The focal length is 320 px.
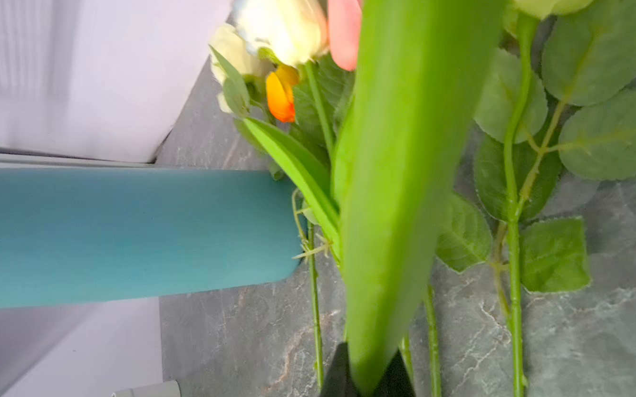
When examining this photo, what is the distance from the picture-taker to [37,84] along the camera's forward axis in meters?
0.584

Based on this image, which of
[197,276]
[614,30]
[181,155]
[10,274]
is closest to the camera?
[614,30]

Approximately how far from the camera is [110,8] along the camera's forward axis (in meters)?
0.470

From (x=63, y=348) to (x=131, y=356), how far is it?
4.38 inches

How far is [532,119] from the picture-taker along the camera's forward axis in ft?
0.439

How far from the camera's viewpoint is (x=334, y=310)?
0.870 feet

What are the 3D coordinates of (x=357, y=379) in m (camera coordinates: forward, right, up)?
(0.079, 0.010, -0.041)

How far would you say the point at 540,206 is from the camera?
0.139m

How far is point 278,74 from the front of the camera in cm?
24.2

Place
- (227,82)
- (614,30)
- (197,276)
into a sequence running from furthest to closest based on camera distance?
(227,82) > (197,276) > (614,30)

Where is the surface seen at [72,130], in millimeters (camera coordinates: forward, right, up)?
(702, -480, 129)

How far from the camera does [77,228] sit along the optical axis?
0.673ft

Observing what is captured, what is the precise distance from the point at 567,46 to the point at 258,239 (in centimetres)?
22.8

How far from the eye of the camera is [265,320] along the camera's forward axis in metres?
0.357

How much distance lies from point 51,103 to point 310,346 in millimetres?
633

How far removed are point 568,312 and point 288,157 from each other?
154 mm

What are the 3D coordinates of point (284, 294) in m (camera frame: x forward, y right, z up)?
(0.327, -0.030, -0.087)

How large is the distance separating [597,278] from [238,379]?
0.390 meters

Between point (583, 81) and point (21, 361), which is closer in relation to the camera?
point (583, 81)

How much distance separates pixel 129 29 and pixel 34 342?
0.552m

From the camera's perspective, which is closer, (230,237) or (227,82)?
(230,237)

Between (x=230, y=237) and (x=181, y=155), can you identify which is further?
(x=181, y=155)

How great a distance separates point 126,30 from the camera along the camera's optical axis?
50.3 cm
